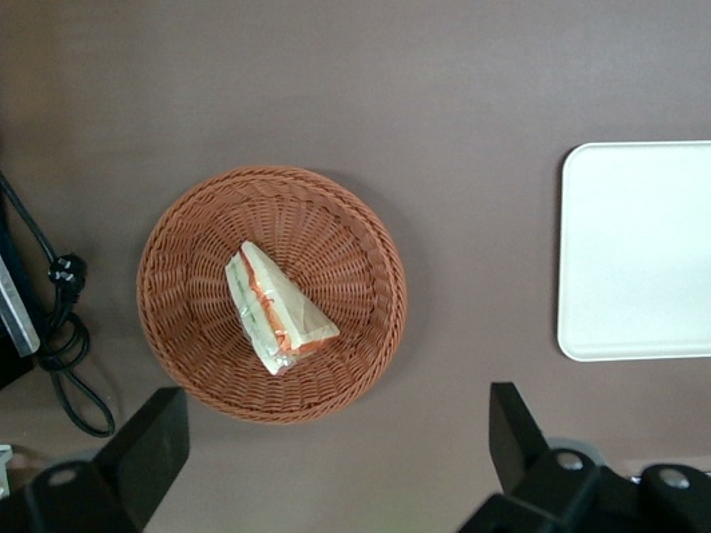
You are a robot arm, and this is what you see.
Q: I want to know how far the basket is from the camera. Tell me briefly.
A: 59.2 centimeters from the camera.
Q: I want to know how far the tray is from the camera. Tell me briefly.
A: 62.0 centimeters from the camera.
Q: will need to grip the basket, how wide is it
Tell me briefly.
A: Roughly 29.3 centimeters.
